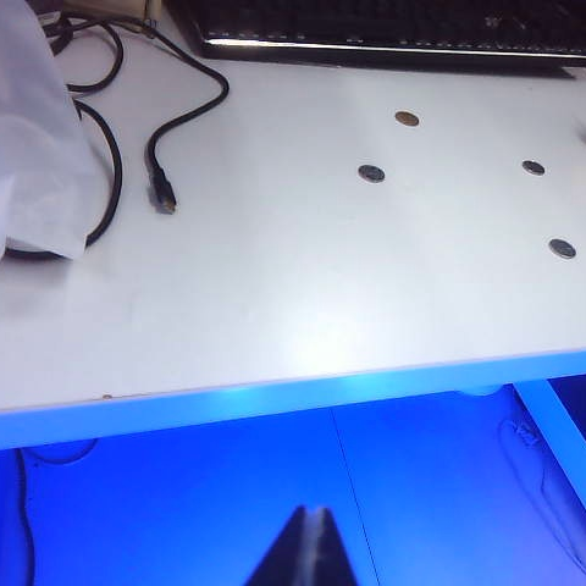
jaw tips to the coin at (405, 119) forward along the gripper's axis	41 cm
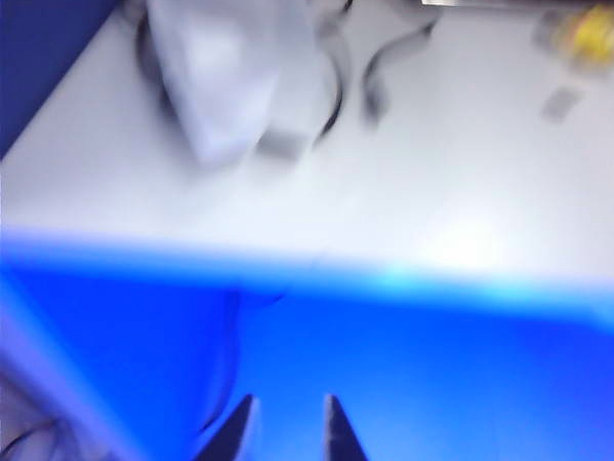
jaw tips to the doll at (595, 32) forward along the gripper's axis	34 cm
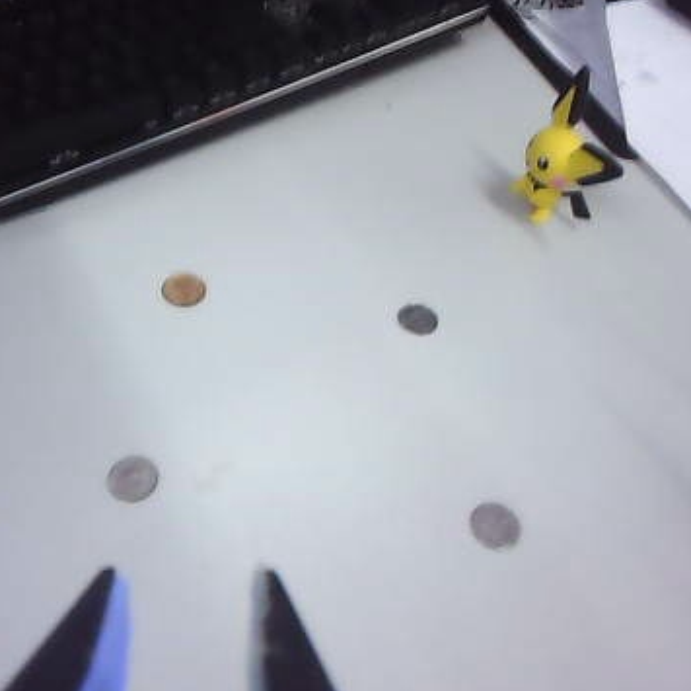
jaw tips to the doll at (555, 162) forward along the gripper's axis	34 cm
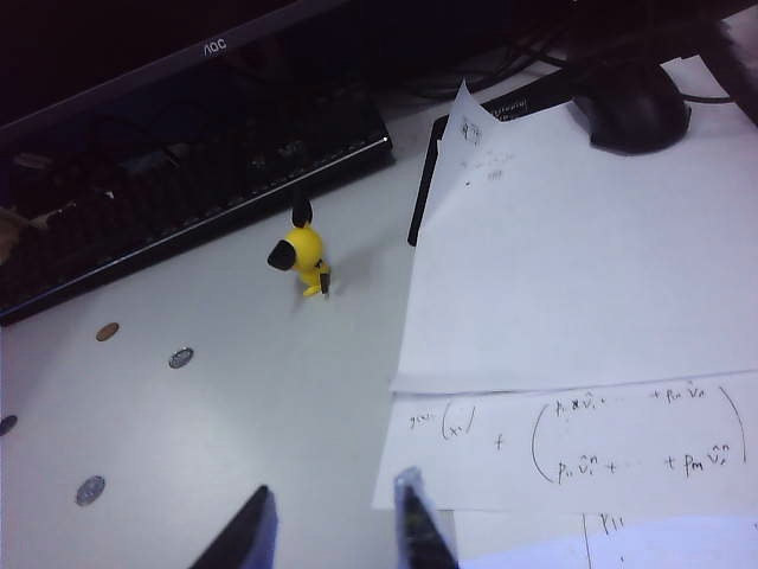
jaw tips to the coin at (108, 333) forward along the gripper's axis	30 cm
